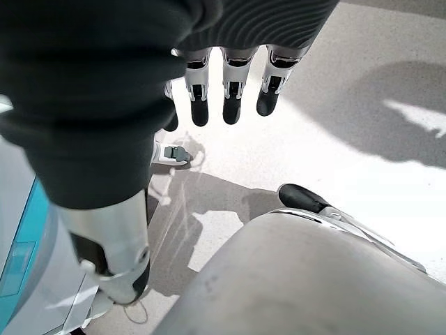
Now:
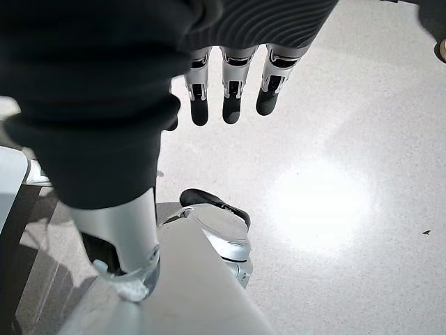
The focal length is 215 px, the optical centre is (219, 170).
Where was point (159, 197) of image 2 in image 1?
[257, 186]
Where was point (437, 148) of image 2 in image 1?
out of view
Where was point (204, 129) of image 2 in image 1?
[312, 121]
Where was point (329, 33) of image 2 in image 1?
out of view
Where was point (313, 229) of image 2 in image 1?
[436, 253]
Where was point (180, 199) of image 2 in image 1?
[278, 191]
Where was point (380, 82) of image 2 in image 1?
out of view
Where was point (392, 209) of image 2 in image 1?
out of view
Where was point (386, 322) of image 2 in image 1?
out of view
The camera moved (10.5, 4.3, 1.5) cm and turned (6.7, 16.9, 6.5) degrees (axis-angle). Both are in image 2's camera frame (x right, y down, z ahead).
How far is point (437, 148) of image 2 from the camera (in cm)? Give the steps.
Match in image 1: out of view, so can't triangulate
Depth ≈ 58.4 cm
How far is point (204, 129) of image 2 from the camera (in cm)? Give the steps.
Match in image 1: (312, 121)
Lens distortion: small
With the camera's turn undone = (312, 121) rotated by (-6.7, -16.9, -6.5) degrees = (238, 144)
Disparity in x = 238 - 204 = 34 px
Pixels from centre = 238 - 219 = 19 px
Depth = (focal length · move right - pixels from centre · move ahead) / disparity = (215 · 10.5 - 19 · 1.5) / 34 = (2257.5 - 28.5) / 34 = 2229 / 34 = 65.6 cm
